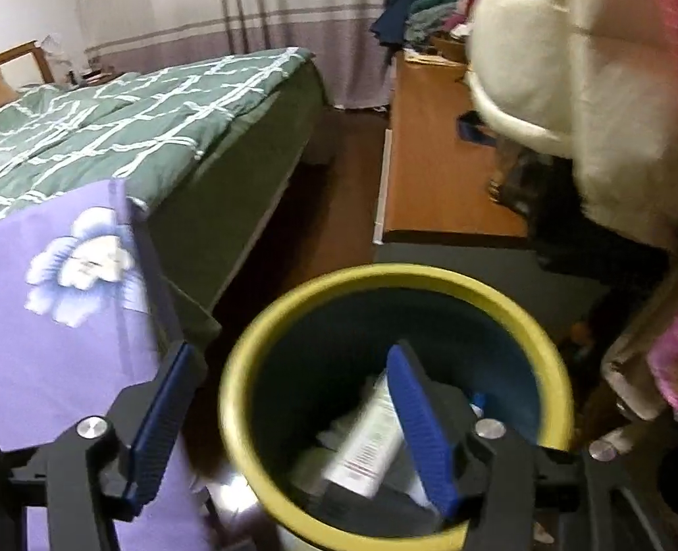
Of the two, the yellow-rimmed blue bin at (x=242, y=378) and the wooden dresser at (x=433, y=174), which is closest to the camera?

the yellow-rimmed blue bin

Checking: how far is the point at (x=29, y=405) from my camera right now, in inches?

approx. 7.2 inches

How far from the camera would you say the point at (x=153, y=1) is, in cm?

approx. 236.3 centimetres

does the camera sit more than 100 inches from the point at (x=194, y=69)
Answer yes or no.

no

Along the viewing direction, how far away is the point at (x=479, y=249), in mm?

approx. 594 millimetres

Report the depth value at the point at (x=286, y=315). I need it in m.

approx. 0.310 metres

